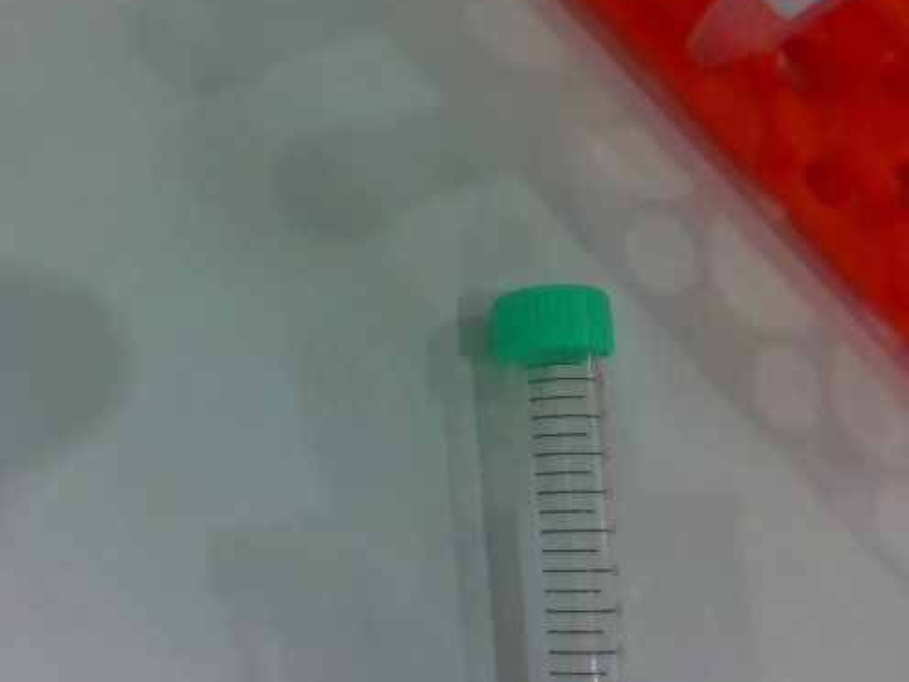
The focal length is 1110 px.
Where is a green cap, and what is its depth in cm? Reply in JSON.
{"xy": [545, 323], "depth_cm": 18.4}
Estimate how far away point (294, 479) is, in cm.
18.1
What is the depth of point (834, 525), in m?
0.21
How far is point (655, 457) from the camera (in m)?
0.20
